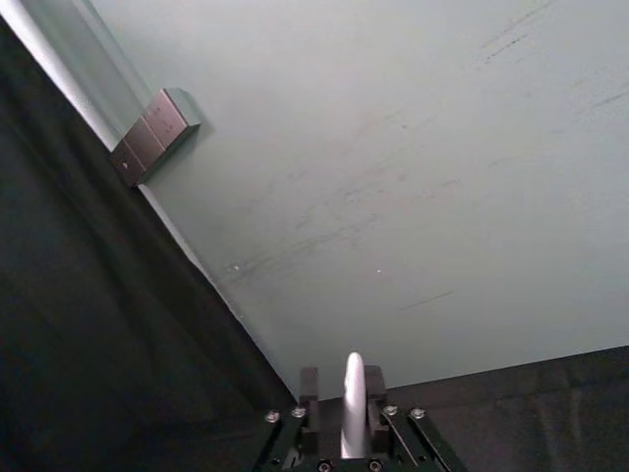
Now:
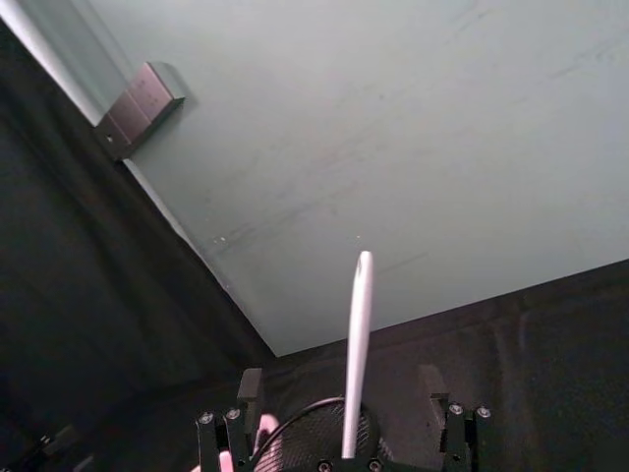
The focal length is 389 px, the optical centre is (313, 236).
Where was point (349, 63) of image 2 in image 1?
[370, 90]
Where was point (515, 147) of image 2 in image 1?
[552, 182]
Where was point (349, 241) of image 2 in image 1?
[370, 275]
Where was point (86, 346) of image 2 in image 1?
[94, 378]
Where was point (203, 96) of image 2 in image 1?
[219, 123]
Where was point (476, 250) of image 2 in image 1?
[507, 290]
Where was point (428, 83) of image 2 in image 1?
[456, 112]
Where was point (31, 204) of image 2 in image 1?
[45, 231]
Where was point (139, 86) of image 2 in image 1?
[154, 112]
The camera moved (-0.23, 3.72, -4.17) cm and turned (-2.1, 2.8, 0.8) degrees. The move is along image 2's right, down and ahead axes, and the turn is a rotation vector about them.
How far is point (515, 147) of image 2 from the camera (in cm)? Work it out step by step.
Match in image 1: (552, 182)
Lens distortion: small
With the camera's turn undone = (552, 182) rotated by (2.1, -2.8, -0.8) degrees = (527, 166)
Disparity in y = 166 - 147 = 19 px
Pixels from centre = 166 - 236 = -70 px
Depth = (focal length * move down - pixels from centre * move ahead) / disparity = (389 * 3.72 - (-70) * (-4.17)) / 19 = (1447.08 - 291.9) / 19 = 1155.18 / 19 = 60.8 cm
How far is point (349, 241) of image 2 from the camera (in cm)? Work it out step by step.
Match in image 1: (370, 275)
Lens distortion: small
With the camera's turn undone = (370, 275) rotated by (2.1, -2.8, -0.8) degrees = (351, 260)
Disparity in y = 260 - 241 = 19 px
Pixels from centre = 260 - 236 = 24 px
Depth = (focal length * move down - pixels from centre * move ahead) / disparity = (389 * 3.72 - 24 * (-4.17)) / 19 = (1447.08 - (-100.08)) / 19 = 1547.16 / 19 = 81.4 cm
